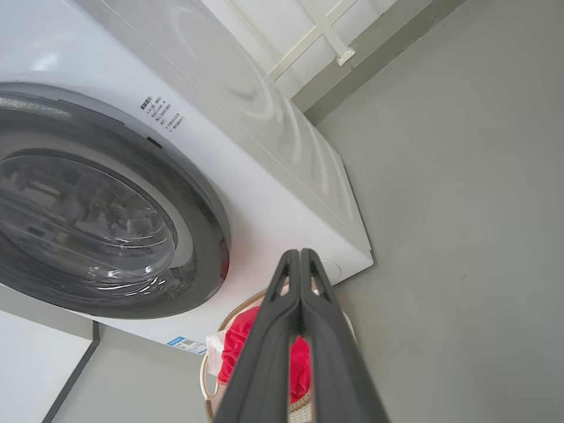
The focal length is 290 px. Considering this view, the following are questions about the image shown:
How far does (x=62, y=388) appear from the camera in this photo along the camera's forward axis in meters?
1.770

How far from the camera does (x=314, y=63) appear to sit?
4.362ft

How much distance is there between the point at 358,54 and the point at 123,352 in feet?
5.617

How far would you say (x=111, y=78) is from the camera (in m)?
0.355

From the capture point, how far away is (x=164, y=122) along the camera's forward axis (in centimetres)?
39.0

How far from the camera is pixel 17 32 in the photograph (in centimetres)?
31.9

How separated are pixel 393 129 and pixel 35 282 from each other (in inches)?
37.59

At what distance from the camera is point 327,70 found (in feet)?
4.307

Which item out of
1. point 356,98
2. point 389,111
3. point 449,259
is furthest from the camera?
point 356,98

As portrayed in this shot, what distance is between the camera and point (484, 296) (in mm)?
441

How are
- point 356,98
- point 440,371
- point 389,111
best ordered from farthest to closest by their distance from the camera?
1. point 356,98
2. point 389,111
3. point 440,371

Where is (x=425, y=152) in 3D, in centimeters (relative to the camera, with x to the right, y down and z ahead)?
(35.3, -14.6, 71.9)

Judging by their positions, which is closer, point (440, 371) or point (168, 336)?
point (440, 371)

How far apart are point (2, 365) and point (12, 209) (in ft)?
6.300

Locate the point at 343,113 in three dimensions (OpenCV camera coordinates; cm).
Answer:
(23.6, -38.0, 115.1)

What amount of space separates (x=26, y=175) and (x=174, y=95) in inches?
10.30

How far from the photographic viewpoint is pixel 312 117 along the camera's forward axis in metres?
1.243

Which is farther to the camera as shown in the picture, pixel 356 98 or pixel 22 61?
pixel 356 98

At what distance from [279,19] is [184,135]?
1.068 metres

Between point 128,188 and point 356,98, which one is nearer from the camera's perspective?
point 128,188

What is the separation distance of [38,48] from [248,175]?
0.917ft

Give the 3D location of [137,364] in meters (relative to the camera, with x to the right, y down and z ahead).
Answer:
(-0.629, 0.661, 1.195)

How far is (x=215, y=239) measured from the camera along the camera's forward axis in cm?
46.3
